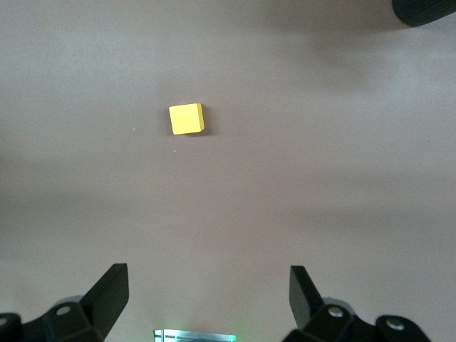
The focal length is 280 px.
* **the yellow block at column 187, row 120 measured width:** 55 millimetres
